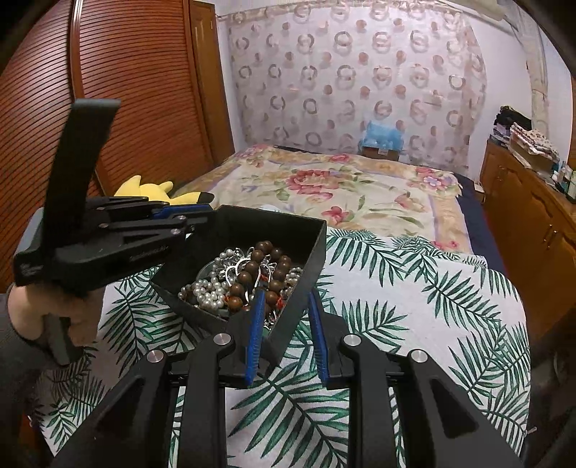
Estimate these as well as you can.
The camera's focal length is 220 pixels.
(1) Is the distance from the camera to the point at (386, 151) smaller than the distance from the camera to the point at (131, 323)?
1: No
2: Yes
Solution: 1
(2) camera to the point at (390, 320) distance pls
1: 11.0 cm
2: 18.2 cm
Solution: 2
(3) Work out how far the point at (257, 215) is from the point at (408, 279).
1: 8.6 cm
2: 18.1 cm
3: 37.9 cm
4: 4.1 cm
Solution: 2
